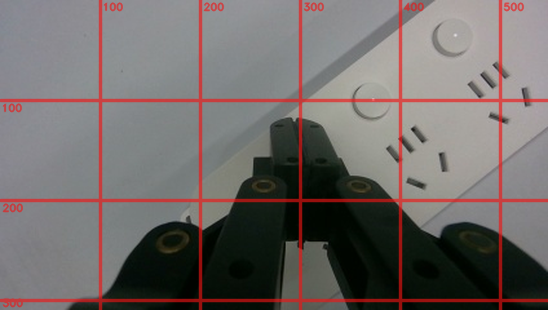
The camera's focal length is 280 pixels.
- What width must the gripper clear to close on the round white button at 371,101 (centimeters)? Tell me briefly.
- About 1.4 cm across.
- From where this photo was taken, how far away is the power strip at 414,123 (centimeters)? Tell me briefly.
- Somewhere near 11.1 cm.
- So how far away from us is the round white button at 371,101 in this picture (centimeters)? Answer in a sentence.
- The depth is 11.1 cm.
